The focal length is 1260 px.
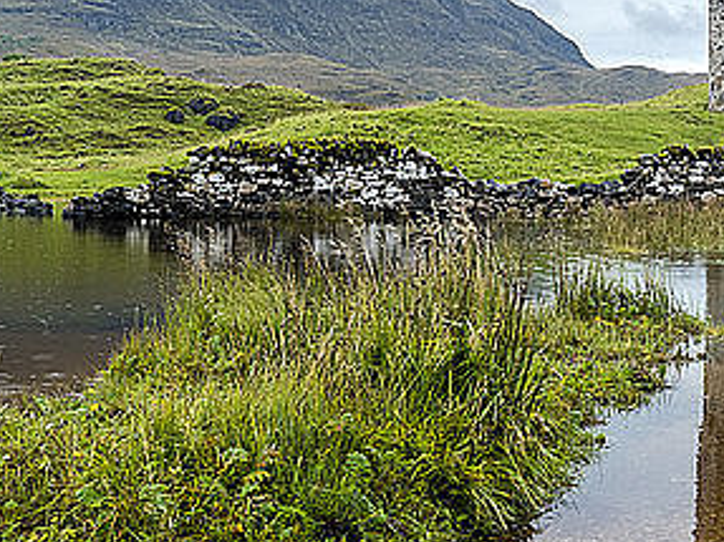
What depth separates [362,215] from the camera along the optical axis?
23.7 metres

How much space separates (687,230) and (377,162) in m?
7.08

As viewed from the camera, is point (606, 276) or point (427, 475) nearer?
point (427, 475)

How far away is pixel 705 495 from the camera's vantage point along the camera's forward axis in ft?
23.8

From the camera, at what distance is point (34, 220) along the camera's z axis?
1139 inches

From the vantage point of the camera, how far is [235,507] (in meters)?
5.87

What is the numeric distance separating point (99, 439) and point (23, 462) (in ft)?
1.22

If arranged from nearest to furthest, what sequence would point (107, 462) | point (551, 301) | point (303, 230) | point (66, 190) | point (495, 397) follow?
point (107, 462) → point (495, 397) → point (551, 301) → point (303, 230) → point (66, 190)

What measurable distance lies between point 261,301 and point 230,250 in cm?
757

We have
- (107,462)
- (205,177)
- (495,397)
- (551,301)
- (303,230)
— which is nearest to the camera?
(107,462)

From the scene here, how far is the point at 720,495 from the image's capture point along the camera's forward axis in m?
7.23

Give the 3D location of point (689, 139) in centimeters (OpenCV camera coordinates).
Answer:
(786, -315, 2953)

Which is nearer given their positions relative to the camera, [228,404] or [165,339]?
[228,404]

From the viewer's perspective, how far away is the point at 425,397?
7.38 m

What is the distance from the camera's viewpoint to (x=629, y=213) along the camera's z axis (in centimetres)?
2246

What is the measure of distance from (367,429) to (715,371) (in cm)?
479

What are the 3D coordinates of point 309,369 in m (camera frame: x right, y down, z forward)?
(-0.30, 0.57, 7.43)

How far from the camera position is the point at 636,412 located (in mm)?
9375

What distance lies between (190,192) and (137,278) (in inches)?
380

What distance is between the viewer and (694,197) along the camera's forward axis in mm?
25119

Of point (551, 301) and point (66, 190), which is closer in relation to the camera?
point (551, 301)

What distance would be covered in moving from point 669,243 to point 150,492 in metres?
15.1

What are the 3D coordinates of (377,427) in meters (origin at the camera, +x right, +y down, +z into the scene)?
(0.09, 0.86, 6.95)
